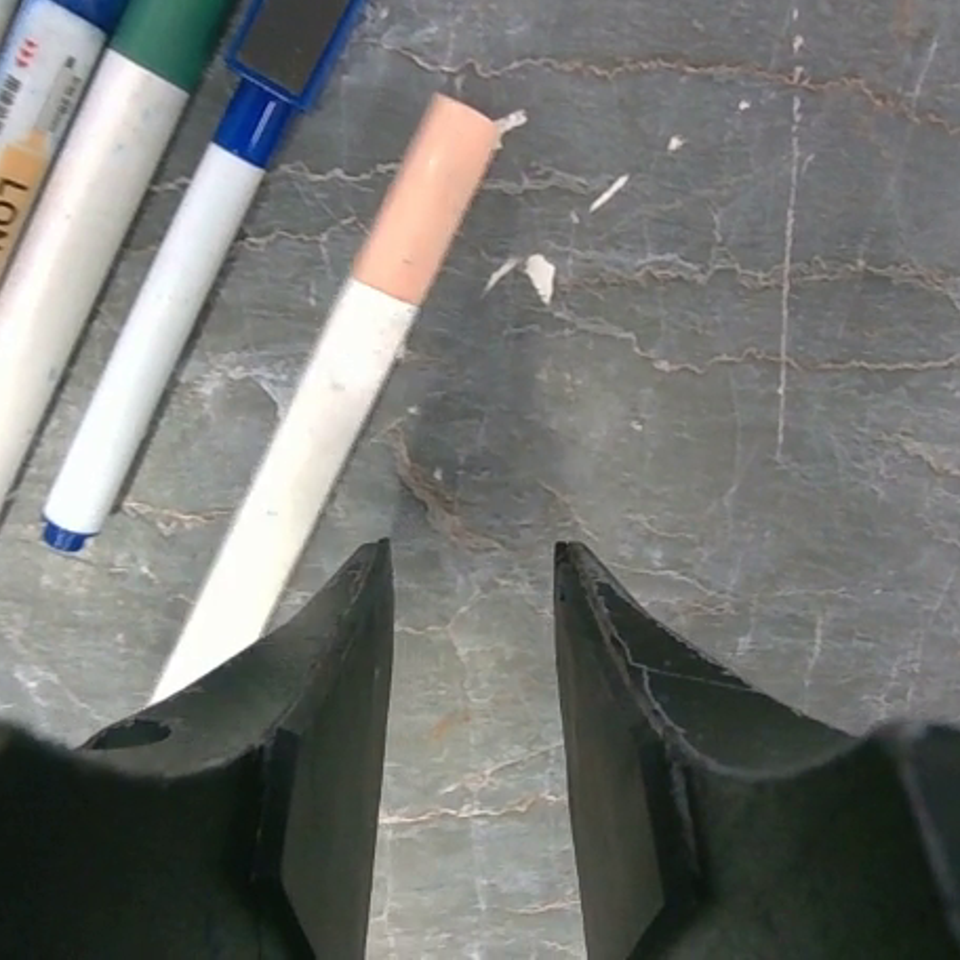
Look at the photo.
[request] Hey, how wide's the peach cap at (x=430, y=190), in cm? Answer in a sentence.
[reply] The span of the peach cap at (x=430, y=190) from edge to edge is 1.2 cm.
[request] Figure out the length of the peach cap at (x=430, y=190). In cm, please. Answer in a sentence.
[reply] In real life, the peach cap at (x=430, y=190) is about 3.2 cm long.
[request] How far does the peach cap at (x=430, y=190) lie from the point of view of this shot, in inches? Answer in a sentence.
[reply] From the viewpoint of this photo, the peach cap at (x=430, y=190) is 5.6 in away.
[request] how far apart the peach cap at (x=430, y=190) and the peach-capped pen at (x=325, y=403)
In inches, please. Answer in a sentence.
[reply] The 3D distance between the peach cap at (x=430, y=190) and the peach-capped pen at (x=325, y=403) comes to 1.5 in.
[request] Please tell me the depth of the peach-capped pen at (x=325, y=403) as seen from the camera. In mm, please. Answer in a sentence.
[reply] The distance between the lens and the peach-capped pen at (x=325, y=403) is 147 mm.
